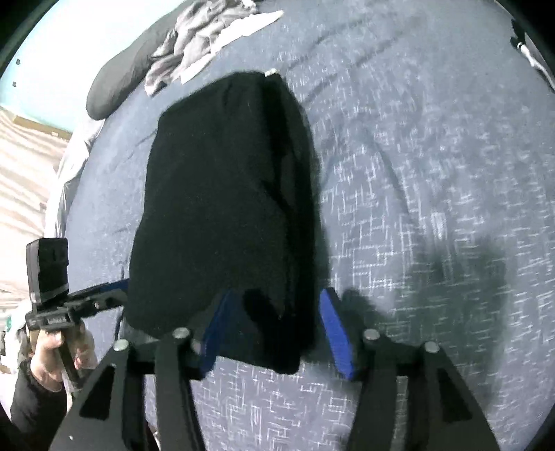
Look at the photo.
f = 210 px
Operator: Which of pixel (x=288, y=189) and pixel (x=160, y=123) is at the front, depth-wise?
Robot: pixel (x=288, y=189)
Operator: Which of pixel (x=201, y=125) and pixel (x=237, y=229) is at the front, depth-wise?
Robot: pixel (x=237, y=229)
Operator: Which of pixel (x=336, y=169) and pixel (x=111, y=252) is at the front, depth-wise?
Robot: pixel (x=336, y=169)
